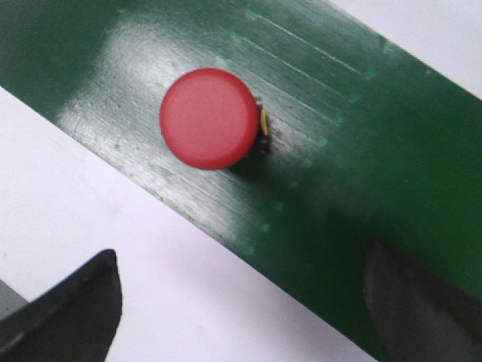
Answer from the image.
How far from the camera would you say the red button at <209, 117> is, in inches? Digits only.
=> 5
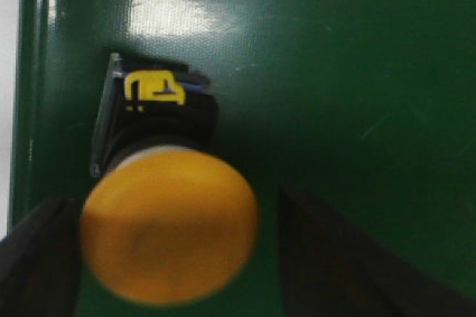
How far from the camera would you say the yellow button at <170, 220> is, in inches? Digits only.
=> 4
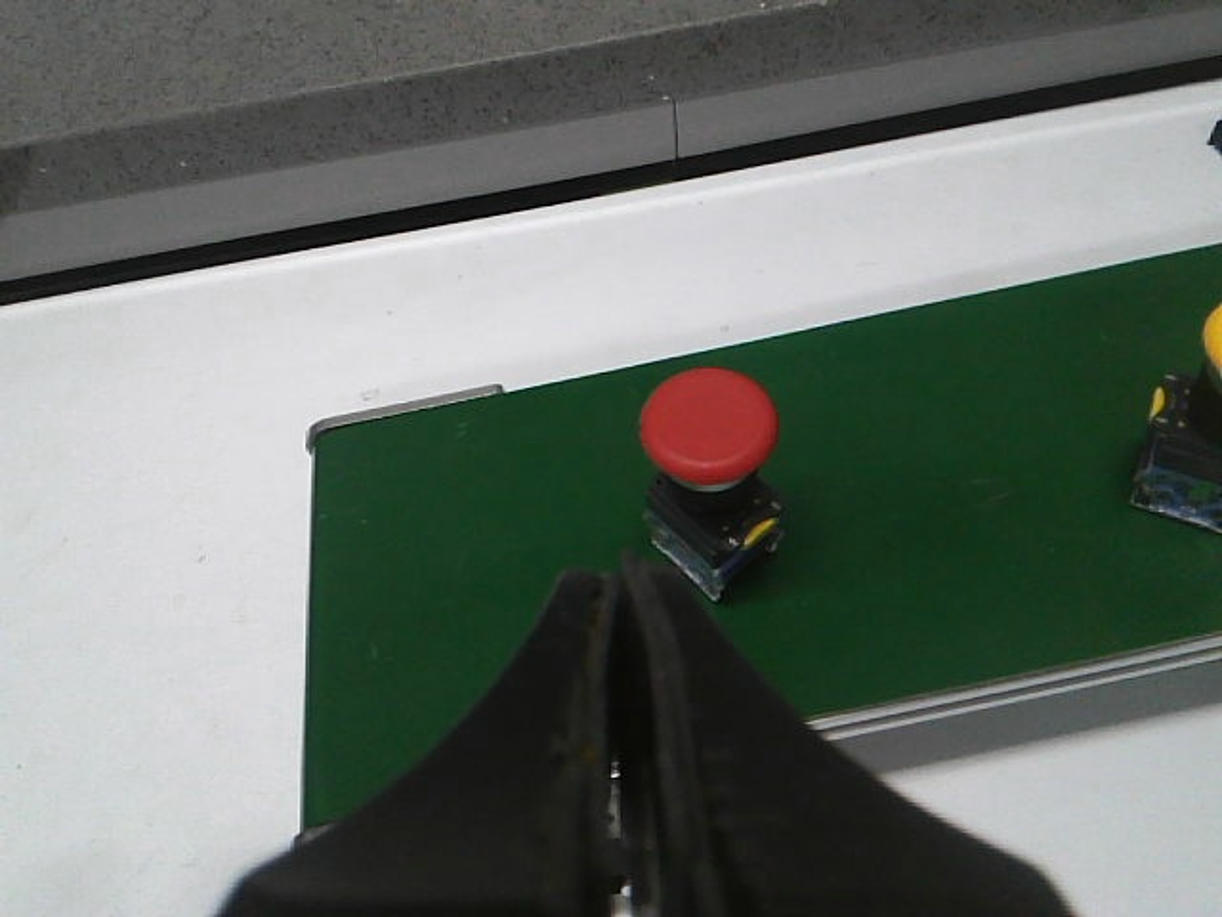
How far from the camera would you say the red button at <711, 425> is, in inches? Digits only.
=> 10
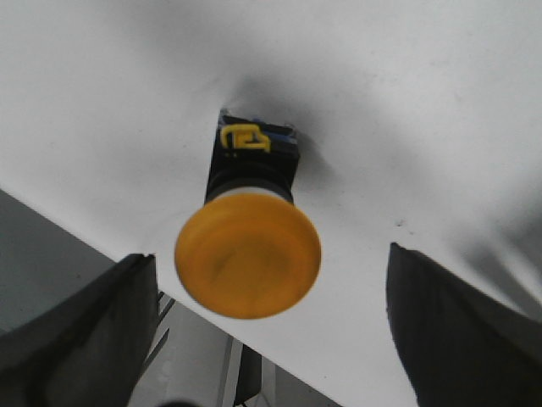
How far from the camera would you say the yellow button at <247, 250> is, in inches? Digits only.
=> 4
